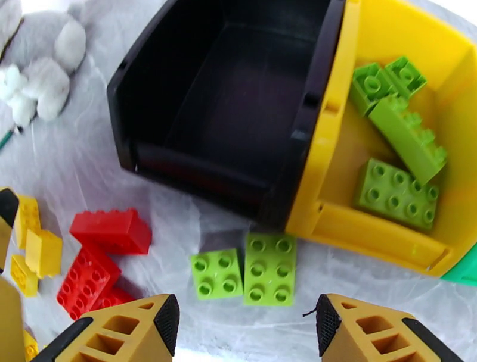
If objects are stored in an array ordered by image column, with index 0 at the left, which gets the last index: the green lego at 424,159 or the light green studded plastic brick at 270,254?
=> the green lego
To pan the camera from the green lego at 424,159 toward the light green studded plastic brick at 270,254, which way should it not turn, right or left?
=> right
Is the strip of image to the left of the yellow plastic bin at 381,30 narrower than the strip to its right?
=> no
